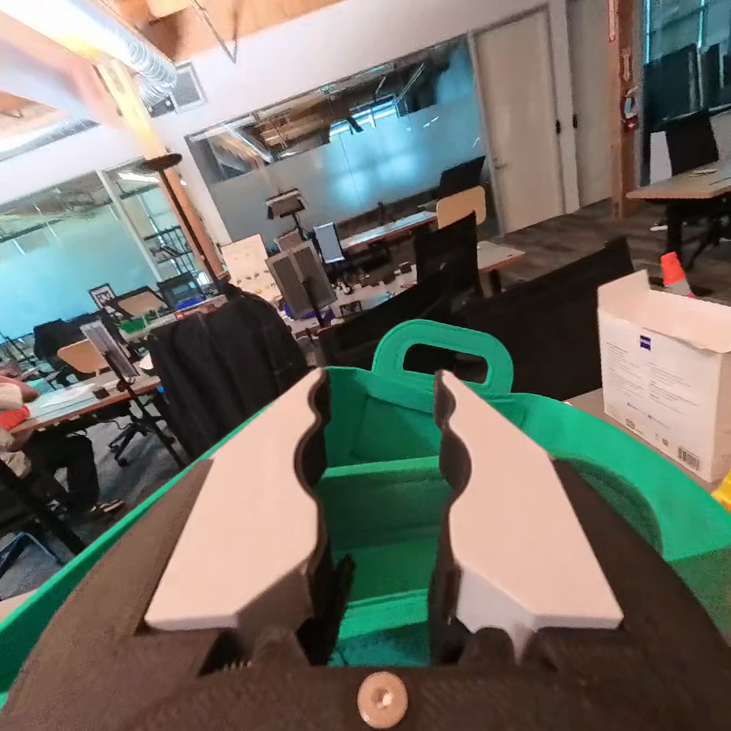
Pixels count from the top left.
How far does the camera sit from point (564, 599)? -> 5.9 centimeters
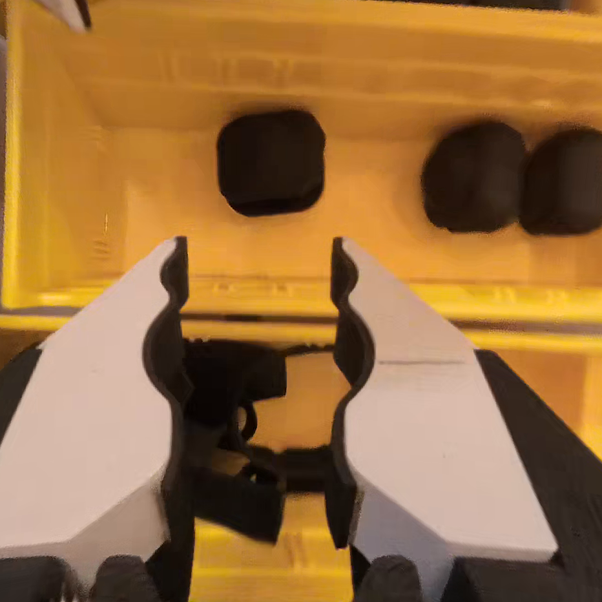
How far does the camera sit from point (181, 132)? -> 26.7 centimeters
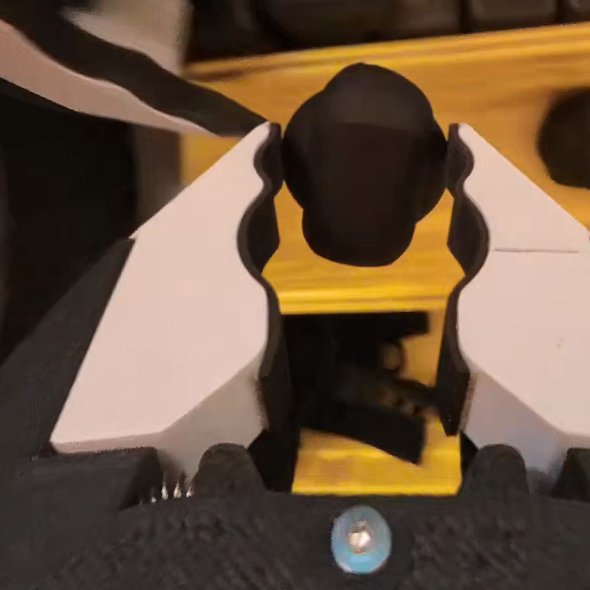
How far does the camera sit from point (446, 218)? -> 31.0 centimeters
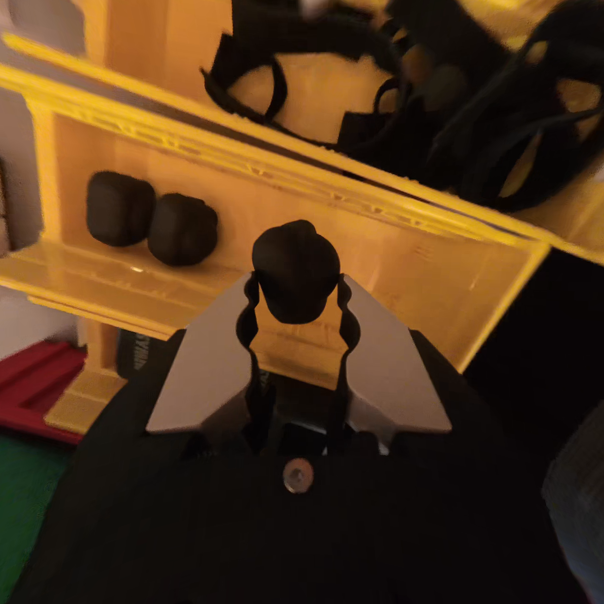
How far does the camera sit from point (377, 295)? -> 23.3 centimeters
